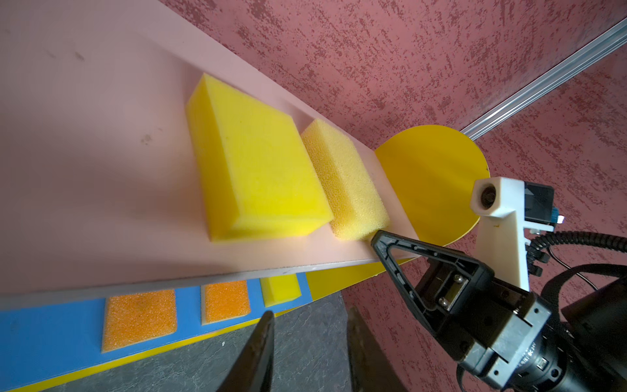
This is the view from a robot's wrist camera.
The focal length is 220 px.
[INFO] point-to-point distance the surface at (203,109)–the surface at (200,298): 303 millimetres
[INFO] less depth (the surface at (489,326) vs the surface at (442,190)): the surface at (489,326)
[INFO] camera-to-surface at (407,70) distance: 412 millimetres
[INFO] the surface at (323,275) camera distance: 478 millimetres
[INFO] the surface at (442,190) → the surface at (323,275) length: 278 millimetres
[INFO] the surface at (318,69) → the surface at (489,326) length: 364 millimetres
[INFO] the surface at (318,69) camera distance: 360 millimetres
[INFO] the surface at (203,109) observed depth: 119 millimetres
